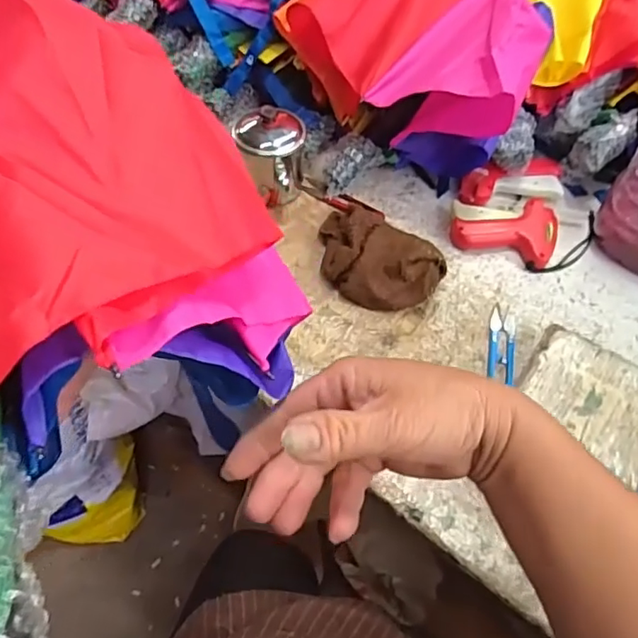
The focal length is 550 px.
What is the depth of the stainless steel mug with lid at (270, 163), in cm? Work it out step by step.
Endpoints: (252, 110), (295, 198)
Real size ~ 11.4 cm
Size in pixels = sqrt((295 - 252)**2 + (198 - 110)**2) = 98 px
Depth = focal length * real size / size in pixels = 550 * 11.4 / 98 = 64.0 cm
